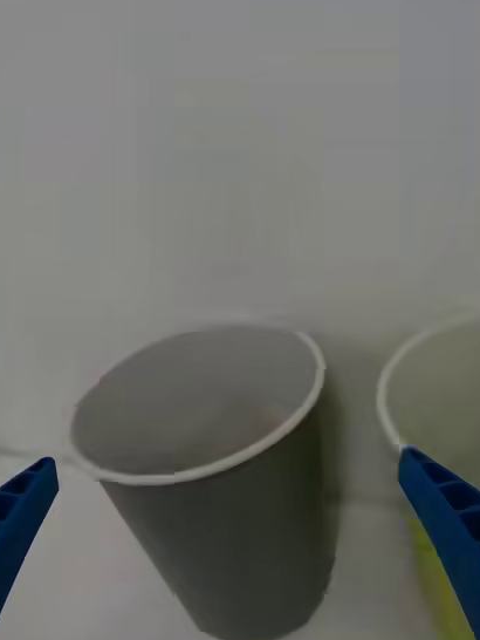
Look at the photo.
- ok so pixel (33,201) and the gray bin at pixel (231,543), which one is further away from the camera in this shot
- pixel (33,201)
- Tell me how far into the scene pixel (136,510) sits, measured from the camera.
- 306 millimetres
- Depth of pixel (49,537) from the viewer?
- 550 millimetres
